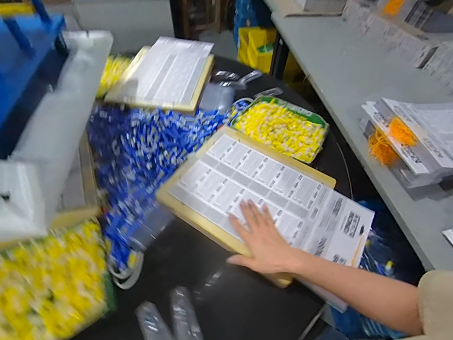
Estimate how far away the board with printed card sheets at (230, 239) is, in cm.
56.8
